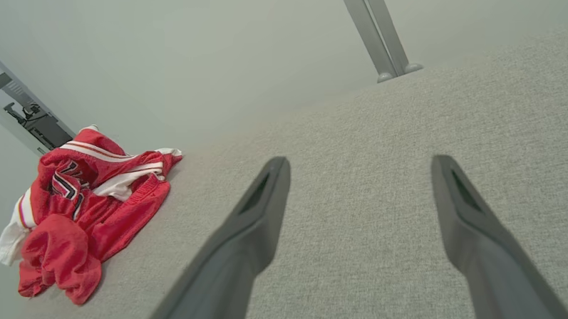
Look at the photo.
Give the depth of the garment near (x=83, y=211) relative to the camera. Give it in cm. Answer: Roughly 50.6 cm.
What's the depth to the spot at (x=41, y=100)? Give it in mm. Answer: Roughly 1205 mm.
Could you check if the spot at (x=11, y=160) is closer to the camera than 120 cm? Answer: Yes.
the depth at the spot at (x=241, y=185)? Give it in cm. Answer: Roughly 41.8 cm.
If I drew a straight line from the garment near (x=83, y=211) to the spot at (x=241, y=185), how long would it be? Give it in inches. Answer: Roughly 9.1 in.
